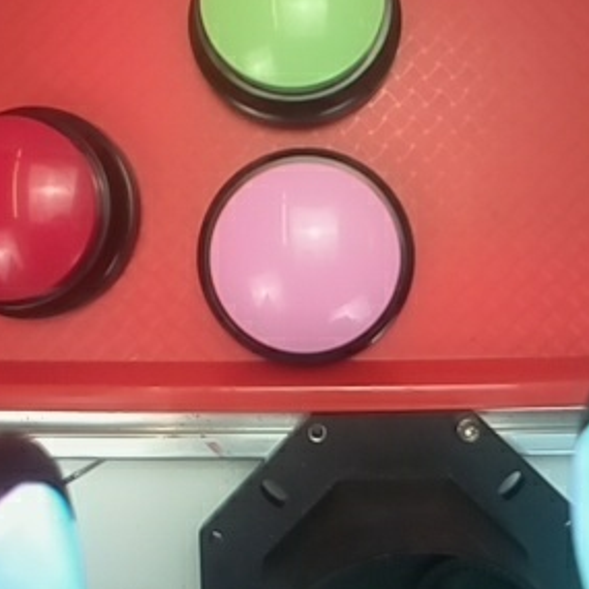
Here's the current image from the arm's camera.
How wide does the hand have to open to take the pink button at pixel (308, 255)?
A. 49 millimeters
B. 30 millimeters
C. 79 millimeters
C
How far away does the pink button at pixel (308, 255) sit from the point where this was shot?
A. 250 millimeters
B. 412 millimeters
A
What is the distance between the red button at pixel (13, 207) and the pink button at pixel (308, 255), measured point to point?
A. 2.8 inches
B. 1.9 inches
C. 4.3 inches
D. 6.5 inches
C
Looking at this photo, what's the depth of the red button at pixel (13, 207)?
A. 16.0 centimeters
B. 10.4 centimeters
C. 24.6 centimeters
C
